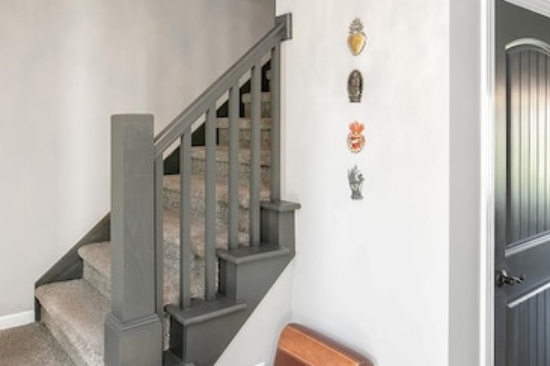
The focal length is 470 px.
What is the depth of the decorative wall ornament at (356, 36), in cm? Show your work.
Edge pixels: (359, 18), (354, 56)
Actual size: about 15.0 cm
Size in pixels = sqrt((359 - 354)^2 + (56 - 18)^2) = 38 px
Distance from the camera = focal length * actual size / size in pixels = 470 * 15.0 / 38 = 185.5 cm
